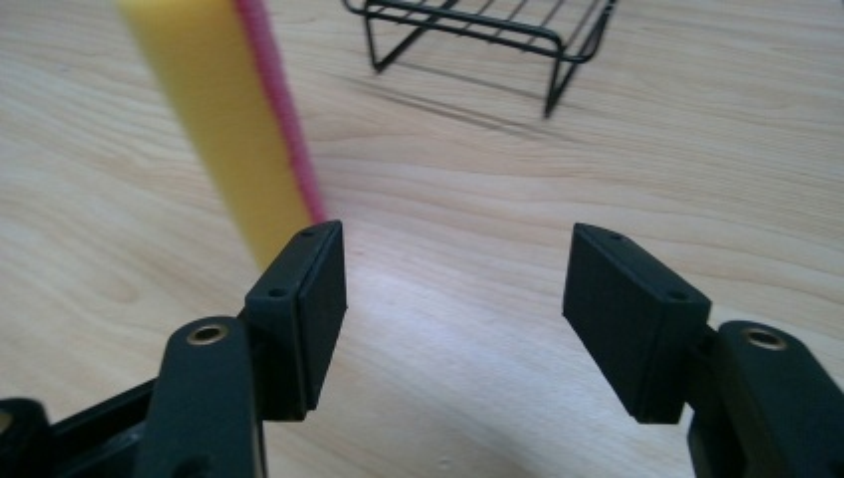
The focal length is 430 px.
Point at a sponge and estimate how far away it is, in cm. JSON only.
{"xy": [204, 38], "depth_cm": 10.2}
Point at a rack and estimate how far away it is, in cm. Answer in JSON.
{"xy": [572, 28], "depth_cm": 29.1}
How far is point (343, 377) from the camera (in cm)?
14.9
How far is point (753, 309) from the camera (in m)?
0.158
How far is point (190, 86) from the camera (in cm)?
10.9
